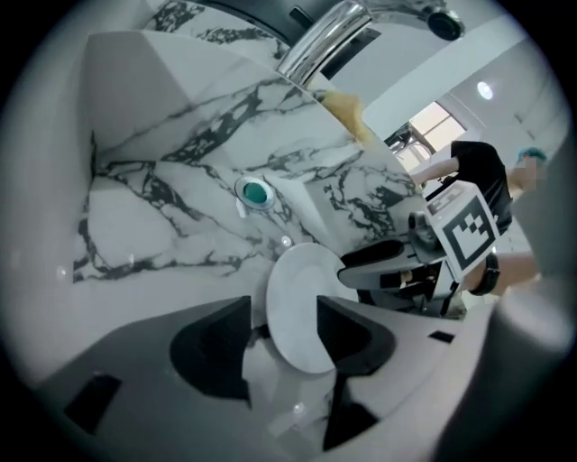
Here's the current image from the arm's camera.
Please identify which of point (239, 163) and point (206, 237) is nearest the camera.
1. point (206, 237) 2. point (239, 163)
1
how far behind point (265, 254), depth-wise, is point (339, 156)?
1. 7.8 cm 2. 14.3 cm
1
What's the depth to point (361, 267)?
1. 56.9 cm 2. 23.7 cm 3. 36.7 cm 4. 15.3 cm
4
I want to know how far point (361, 267) is from point (327, 231).
1. 29.8 cm 2. 10.2 cm 3. 17.4 cm
2
Estimate depth: point (189, 157).
1. 13.0 cm 2. 26.3 cm
1
How far does point (327, 231) lie from the point of view of this shot?
1. 53.3 cm 2. 24.4 cm 3. 116.5 cm
2
Report the point-to-point distance between point (339, 156) and point (189, 157).
1. 23.9 cm 2. 40.6 cm 3. 14.1 cm 4. 8.3 cm
1
